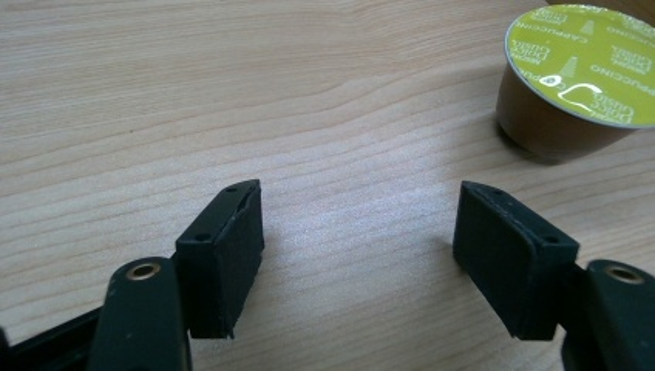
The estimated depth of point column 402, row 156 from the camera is 12.5 centimeters.
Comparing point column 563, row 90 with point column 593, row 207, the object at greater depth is point column 593, row 207.
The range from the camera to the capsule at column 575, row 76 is 9.6 centimeters.
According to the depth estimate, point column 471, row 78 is 14.7 centimeters from the camera.
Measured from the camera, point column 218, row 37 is 15.9 centimeters away.
